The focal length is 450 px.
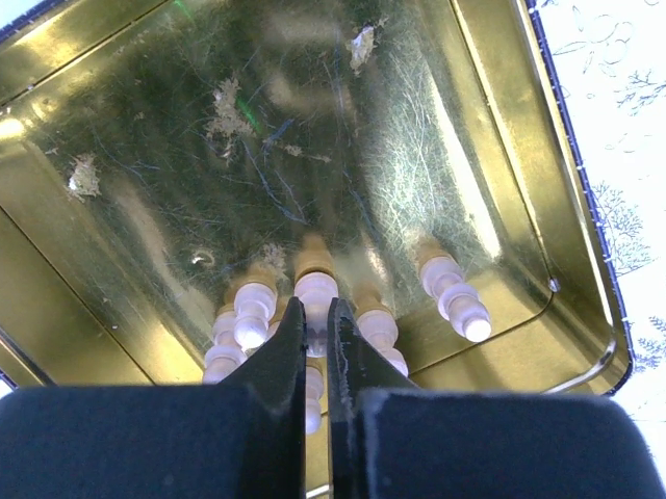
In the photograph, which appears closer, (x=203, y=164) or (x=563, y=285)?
(x=203, y=164)

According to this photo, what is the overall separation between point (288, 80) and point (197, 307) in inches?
3.69

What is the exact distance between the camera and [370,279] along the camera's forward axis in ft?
0.589

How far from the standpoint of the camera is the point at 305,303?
0.140 meters

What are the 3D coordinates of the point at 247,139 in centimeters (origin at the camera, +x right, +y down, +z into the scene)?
(-3.0, -3.8, 15.5)

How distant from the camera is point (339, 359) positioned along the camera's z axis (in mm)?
92

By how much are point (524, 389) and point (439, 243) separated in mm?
62

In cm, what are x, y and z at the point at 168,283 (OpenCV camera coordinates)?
(-6.5, 1.3, 17.4)

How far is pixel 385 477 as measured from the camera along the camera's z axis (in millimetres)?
30

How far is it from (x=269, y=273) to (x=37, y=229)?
0.086 meters

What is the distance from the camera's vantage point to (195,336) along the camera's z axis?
0.185m

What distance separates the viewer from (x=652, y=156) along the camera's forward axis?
0.563 feet

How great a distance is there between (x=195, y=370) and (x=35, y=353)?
66mm

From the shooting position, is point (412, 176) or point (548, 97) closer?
point (548, 97)

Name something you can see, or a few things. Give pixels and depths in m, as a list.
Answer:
- gold tin (138, 156): 0.155 m

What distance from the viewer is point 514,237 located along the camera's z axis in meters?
0.176

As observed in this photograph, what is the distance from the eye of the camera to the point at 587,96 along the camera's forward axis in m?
0.161

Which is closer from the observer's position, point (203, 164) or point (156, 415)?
point (156, 415)
